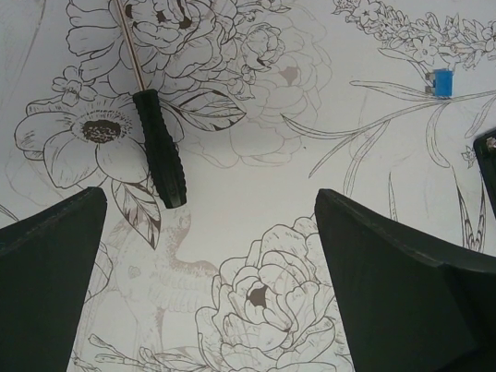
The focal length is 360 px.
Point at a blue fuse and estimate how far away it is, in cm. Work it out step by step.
Position in the image: (441, 77)
Edge pixels: (438, 97), (440, 69)
Span in the image = sqrt((440 - 438)^2 + (97 - 69)^2) = 28 px
Real span: about 2.0 cm
Distance from the camera = focal length * real span / span in the image = 360 * 2.0 / 28 = 25.7 cm
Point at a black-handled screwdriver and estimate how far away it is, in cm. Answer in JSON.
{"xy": [164, 164], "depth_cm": 21.8}
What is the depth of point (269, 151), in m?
0.245
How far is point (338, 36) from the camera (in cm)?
25.0
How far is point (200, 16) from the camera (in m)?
0.232
